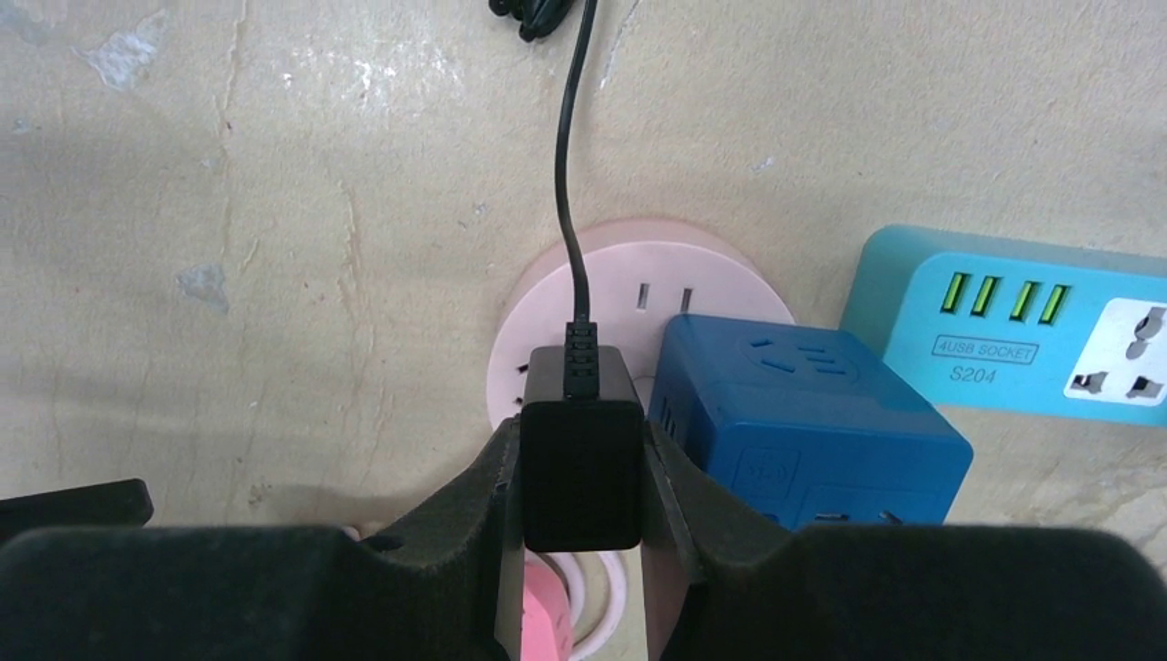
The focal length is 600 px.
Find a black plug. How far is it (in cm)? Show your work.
Location: (581, 433)
Endpoints: (520, 449), (641, 449)
Size in pixels = 641 - 520 = 121 px
Real size: about 2.6 cm
Distance from the camera = focal length * real size / size in pixels = 600 * 2.6 / 121 = 12.9 cm
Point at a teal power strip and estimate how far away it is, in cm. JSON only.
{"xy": [1014, 324], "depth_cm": 17.6}
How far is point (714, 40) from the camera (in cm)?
17.3
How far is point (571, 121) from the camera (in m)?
0.181
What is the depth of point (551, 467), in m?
0.128
